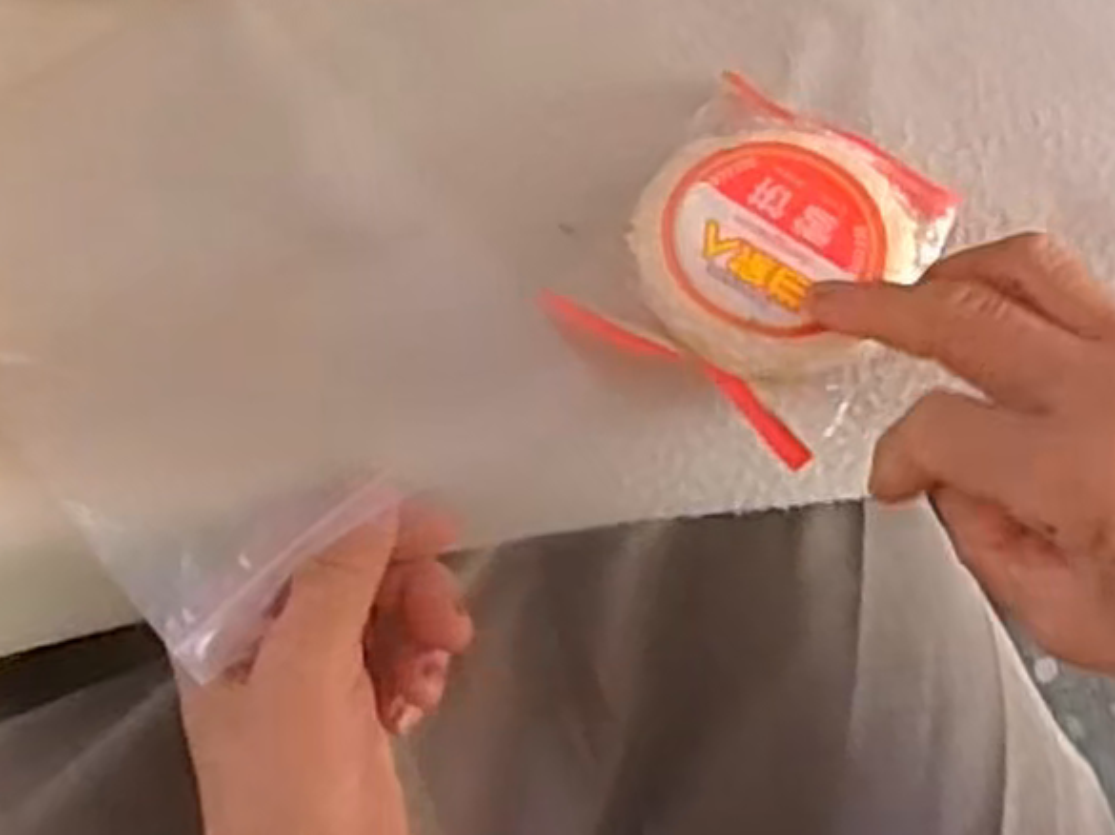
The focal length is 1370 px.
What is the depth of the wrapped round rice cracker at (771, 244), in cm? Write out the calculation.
Edges: (933, 180), (762, 445)
Actual size ≈ 9.3 cm
Size in pixels = √((933 − 762)² + (445 − 180)²) = 315 px
Depth = focal length × actual size ÷ size in pixels = 1370 × 9.3 ÷ 315 = 40.4 cm
